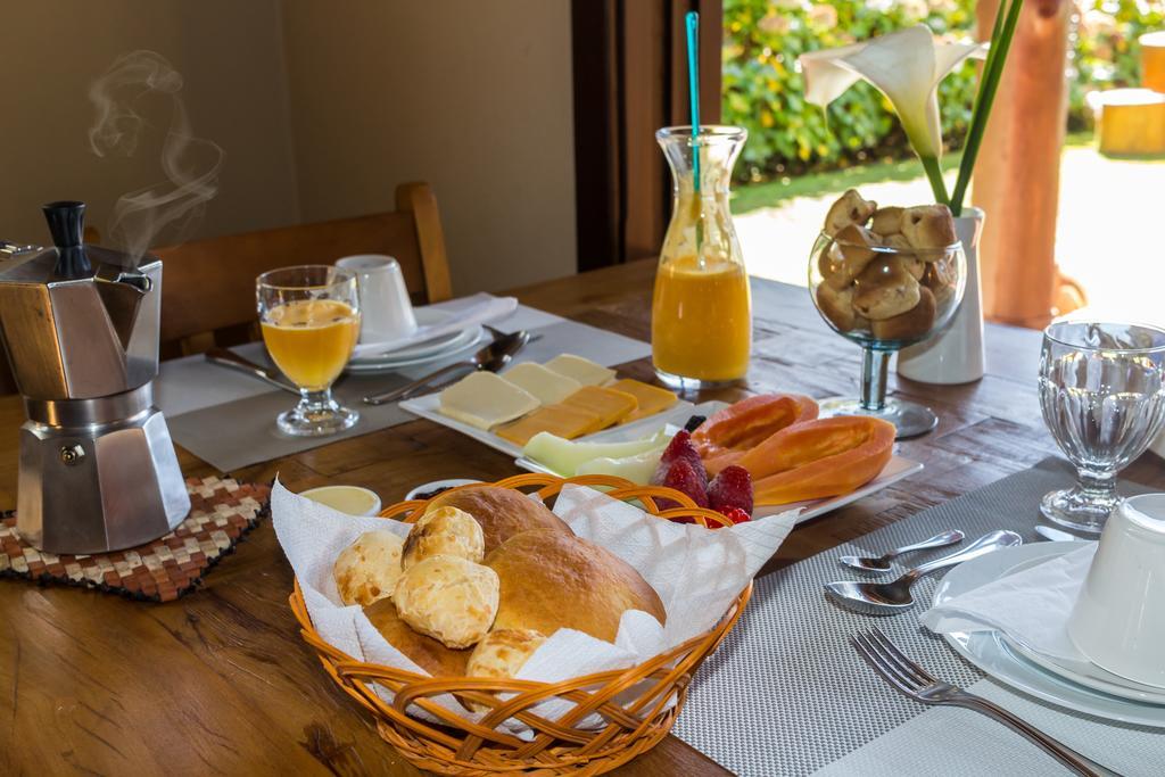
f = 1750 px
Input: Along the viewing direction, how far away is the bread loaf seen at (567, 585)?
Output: 0.942 m
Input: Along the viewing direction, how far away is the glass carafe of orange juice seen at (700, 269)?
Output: 1.500 m
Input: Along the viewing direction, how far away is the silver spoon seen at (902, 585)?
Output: 1.113 m
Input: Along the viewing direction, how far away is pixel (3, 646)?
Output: 1.082 m
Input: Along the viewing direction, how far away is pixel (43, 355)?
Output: 1.143 m
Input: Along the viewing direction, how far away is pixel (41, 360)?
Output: 1.145 m
